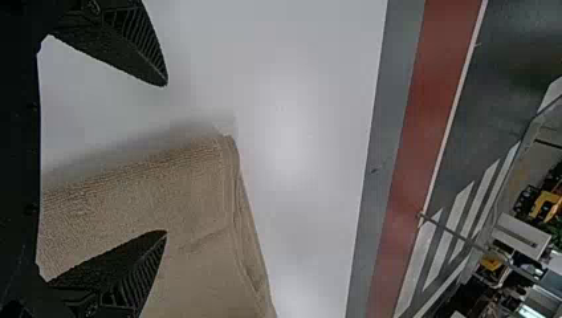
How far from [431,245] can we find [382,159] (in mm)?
2671

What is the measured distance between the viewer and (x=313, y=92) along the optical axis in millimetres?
345

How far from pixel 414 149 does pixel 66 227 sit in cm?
265.9

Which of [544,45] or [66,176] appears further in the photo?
[544,45]

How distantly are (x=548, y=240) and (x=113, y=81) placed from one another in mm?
7819

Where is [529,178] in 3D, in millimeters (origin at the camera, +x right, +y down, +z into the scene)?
(5979, 491, 6839)

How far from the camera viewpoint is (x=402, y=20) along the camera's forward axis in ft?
5.538

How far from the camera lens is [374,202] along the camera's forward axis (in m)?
2.431

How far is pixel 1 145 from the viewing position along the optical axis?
8.4cm

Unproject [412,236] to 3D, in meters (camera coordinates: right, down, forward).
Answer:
(1.603, 0.959, 3.477)

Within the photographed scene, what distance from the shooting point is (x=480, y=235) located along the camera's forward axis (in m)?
6.075

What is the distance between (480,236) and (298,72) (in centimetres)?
740.1

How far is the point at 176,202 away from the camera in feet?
0.922

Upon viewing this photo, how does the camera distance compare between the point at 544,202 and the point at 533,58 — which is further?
the point at 544,202

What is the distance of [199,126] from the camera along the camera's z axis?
271mm

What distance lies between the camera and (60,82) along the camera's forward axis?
0.636 feet

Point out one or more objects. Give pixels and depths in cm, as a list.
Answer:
- towel (199, 199): 29.5 cm

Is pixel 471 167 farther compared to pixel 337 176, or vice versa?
pixel 471 167
